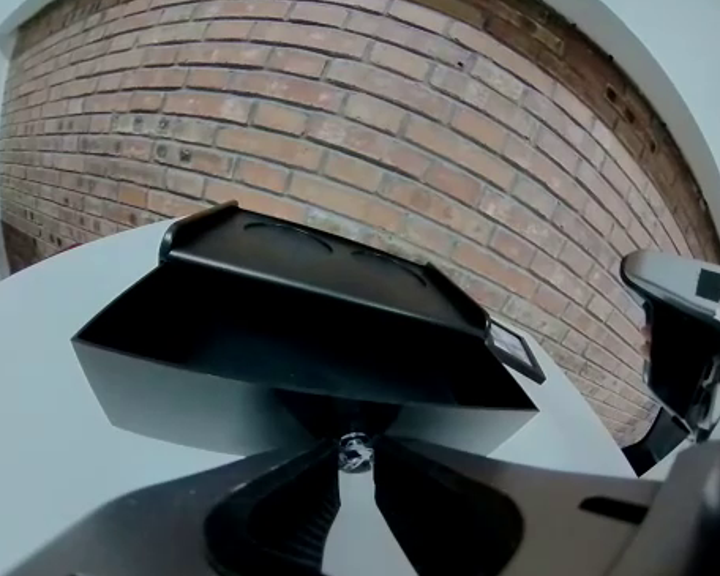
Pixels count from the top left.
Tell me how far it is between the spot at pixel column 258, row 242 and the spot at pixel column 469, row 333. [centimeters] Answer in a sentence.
The actual distance between the spot at pixel column 258, row 242 and the spot at pixel column 469, row 333 is close to 17.6cm.

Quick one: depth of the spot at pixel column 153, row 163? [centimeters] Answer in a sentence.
Measured from the camera, the spot at pixel column 153, row 163 is 41.9cm away.

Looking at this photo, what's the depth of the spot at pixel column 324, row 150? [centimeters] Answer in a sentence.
The spot at pixel column 324, row 150 is at a depth of 41.9cm.

